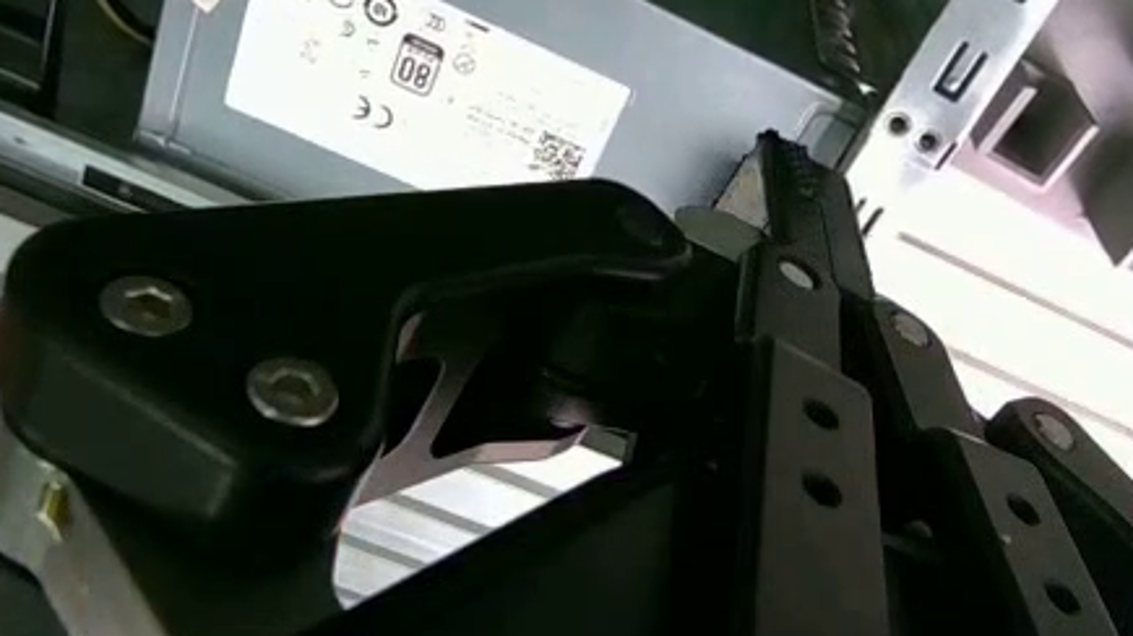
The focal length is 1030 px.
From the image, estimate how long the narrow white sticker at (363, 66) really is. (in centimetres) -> 7.7 cm
